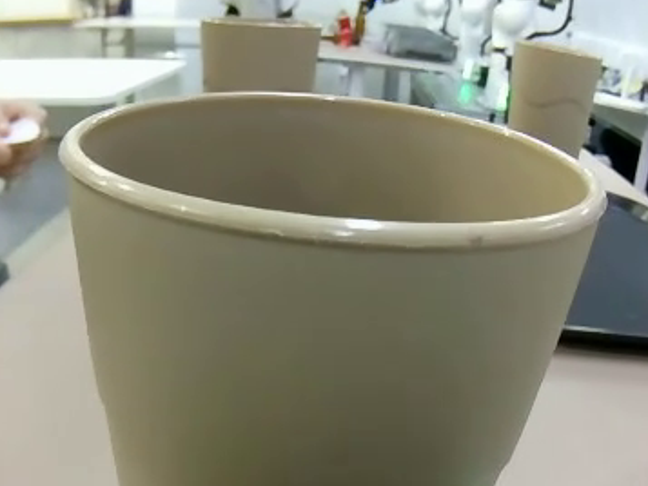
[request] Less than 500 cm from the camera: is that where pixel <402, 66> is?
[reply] Yep.
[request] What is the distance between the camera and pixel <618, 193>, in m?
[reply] 0.755 m.
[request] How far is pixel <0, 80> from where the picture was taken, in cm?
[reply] 126.7 cm.
